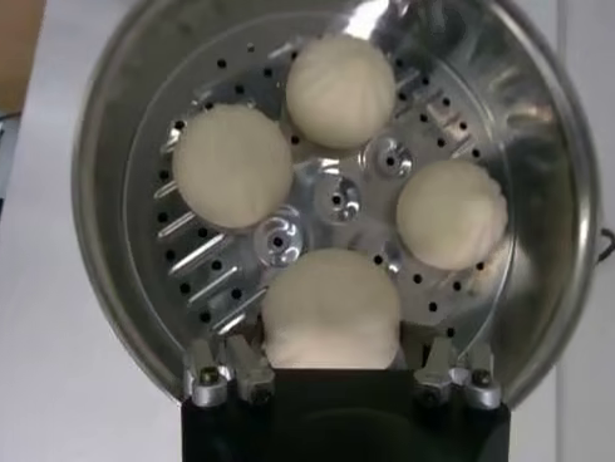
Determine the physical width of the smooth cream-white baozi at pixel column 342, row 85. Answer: ~7.0 centimetres
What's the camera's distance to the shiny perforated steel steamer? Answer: ~28.4 centimetres
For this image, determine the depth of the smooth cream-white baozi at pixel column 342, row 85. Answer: ~25.3 centimetres
